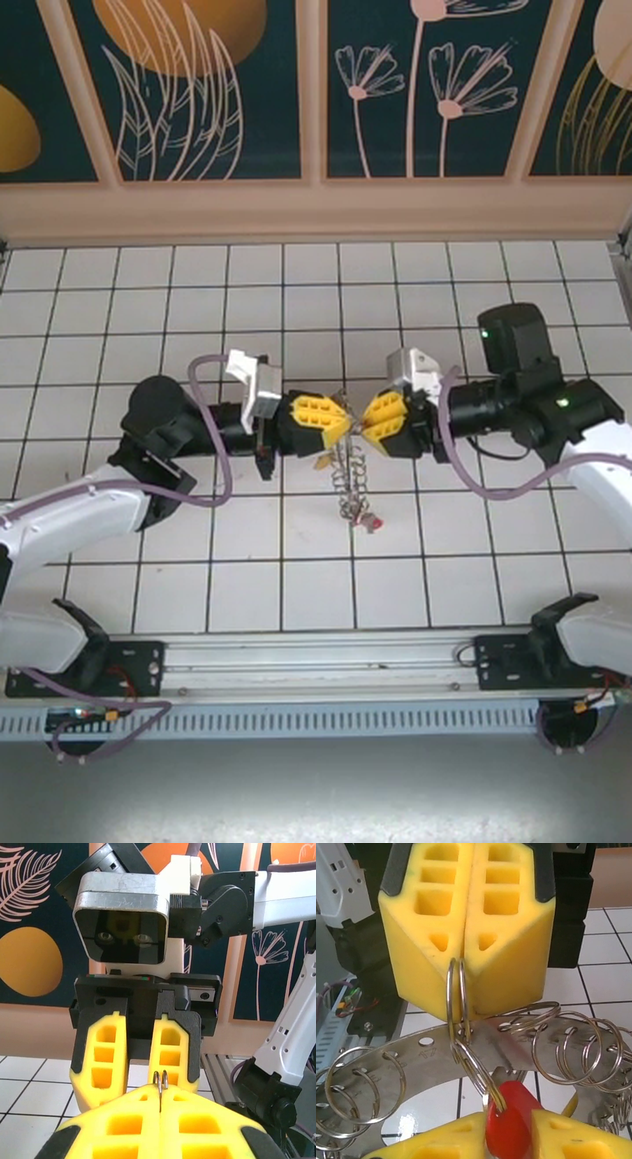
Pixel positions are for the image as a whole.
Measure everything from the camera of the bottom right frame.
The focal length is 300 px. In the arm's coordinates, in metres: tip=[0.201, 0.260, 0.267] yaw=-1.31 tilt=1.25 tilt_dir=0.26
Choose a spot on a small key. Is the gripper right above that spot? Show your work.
Small key: pixel (512, 1124)
Spot straight below the gripper: (512, 1127)
Offset right in the picture ~ 0.000 m
Offset up in the picture ~ -0.003 m
Picture right, in the arm's axes = (cos(yaw), sin(yaw)) = (cos(-1.31), sin(-1.31)) = (0.258, -0.966)
Picture up, in the arm's axes = (-sin(yaw), cos(yaw)) = (0.966, 0.258)
Move = offset right * picture right + offset up * picture up = 0.000 * (0.258, -0.966) + (-0.003) * (0.966, 0.258) = (-0.003, -0.001) m
New position = tip + move = (0.201, 0.260) + (-0.003, -0.001) = (0.198, 0.259) m
Length of the move = sqrt((-0.003)**2 + (-0.001)**2) = 0.003 m
Lined up (within 0.02 m)? 0.003 < 0.02, so yes
